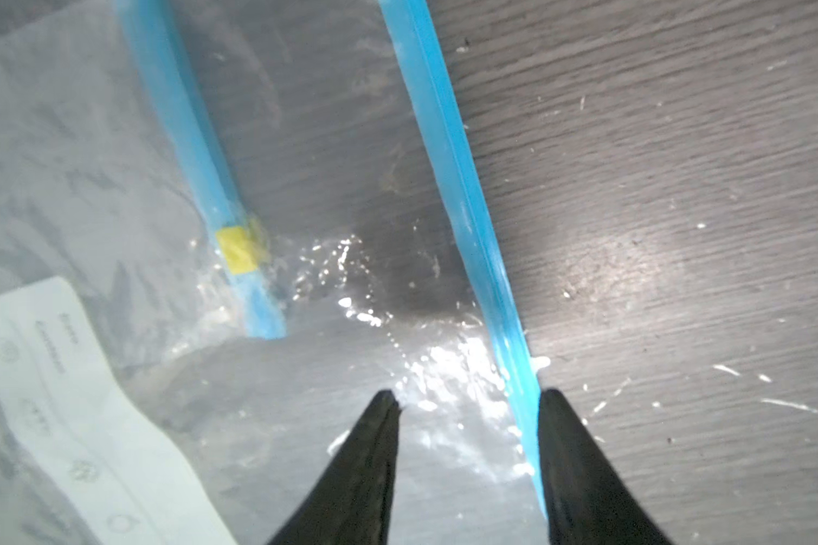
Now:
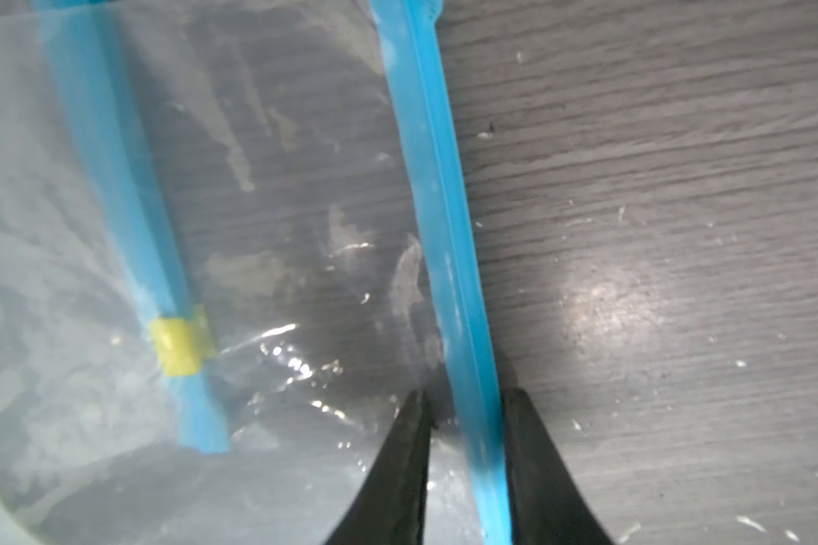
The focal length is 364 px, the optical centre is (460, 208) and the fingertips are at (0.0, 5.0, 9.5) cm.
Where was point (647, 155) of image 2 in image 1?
[598, 49]
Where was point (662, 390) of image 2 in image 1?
[634, 256]
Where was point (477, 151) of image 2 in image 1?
[457, 64]
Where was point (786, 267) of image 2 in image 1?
[730, 134]
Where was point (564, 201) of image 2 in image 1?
[533, 98]
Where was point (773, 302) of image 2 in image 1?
[723, 167]
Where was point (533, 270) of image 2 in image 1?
[514, 161]
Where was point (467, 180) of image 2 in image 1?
[455, 92]
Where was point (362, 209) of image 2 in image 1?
[372, 125]
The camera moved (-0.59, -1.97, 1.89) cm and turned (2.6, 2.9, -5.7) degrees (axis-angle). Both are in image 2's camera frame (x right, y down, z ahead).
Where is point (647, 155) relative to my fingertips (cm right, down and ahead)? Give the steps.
Same point in image 1: (598, 49)
Lens distortion: small, but non-square pixels can throw off triangulation
Depth: about 7.8 cm
Right of the camera = (x - centre x) * depth / focal length = (647 - 460) * 7.8 / 364 = 4.0 cm
Down from the camera = (y - centre y) * depth / focal length = (155 - 208) * 7.8 / 364 = -1.1 cm
Offset = (right, down, depth) - fingertips = (4.0, -1.1, 7.8) - (0.0, 5.0, 9.5) = (4.0, -6.1, -1.7) cm
Between the fingers? no
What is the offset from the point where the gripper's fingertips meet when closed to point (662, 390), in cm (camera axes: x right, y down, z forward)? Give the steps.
Same point in image 1: (634, 256)
Lens distortion: small
With the camera's turn undone = (634, 256) rotated by (-2.6, -2.9, 5.7) degrees = (607, 288)
Disparity in y = 288 - 390 = -102 px
Pixels from centre = 288 - 208 = 80 px
Depth = (focal length * move down - pixels from centre * move ahead) / disparity = (364 * (-1.97) - 80 * 1.89) / (-102) = (-717.08 - 151.2) / (-102) = -868.28 / (-102) = 8.5 cm
Right of the camera: about 4.7 cm
Down from the camera: about 4.0 cm
Offset = (right, down, depth) - fingertips = (4.7, 4.0, 8.5) - (0.0, 5.0, 9.5) = (4.7, -1.0, -1.0) cm
Between the fingers? maybe
